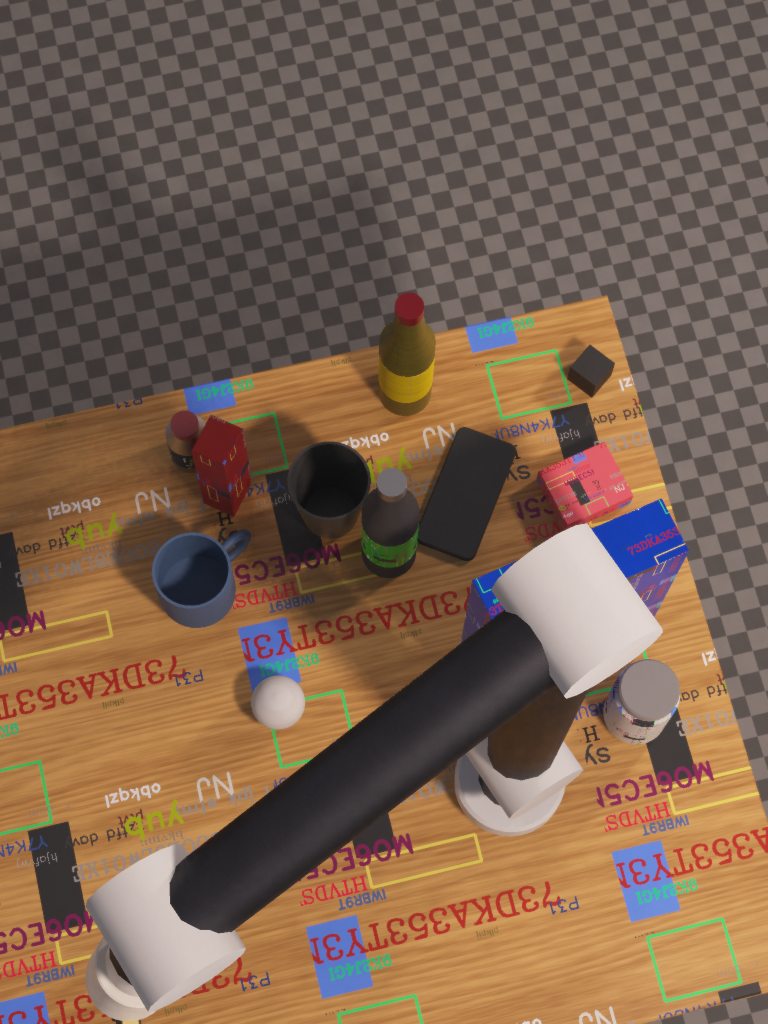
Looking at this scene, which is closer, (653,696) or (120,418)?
(653,696)

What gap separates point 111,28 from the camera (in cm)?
322.0

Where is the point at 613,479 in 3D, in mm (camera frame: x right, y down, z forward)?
(251, -36, 2160)

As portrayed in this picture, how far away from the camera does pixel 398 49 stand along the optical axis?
321.3 cm

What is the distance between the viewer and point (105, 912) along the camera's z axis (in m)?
1.51

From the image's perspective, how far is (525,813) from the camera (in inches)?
80.18

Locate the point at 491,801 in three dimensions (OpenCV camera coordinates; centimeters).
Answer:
(11.1, 29.9, 204.0)

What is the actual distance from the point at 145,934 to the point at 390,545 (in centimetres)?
64.3

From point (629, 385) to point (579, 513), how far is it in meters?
0.18

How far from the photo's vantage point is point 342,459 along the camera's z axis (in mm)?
2115

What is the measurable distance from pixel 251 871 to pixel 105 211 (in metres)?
1.82

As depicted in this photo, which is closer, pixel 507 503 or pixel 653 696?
pixel 653 696

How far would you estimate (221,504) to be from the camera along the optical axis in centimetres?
214.8

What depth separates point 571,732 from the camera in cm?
210.0

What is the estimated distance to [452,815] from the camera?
6.792ft

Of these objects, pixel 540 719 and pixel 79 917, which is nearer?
pixel 540 719

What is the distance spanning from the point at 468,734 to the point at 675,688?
0.59m
